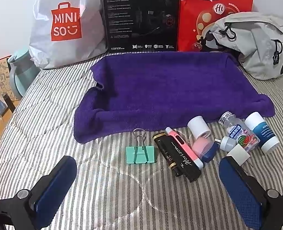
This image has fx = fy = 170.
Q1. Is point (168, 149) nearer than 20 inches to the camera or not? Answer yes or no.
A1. Yes

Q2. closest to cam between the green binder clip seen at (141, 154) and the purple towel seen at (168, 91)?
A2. The green binder clip is closer.

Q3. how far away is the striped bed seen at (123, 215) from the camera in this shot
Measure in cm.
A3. Roughly 19.3 centimeters.

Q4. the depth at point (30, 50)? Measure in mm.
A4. The depth is 424 millimeters.

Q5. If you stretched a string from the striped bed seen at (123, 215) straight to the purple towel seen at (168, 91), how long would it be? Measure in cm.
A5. The distance is about 25.5 centimeters.

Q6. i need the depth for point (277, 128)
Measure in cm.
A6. Roughly 27.1 centimeters.

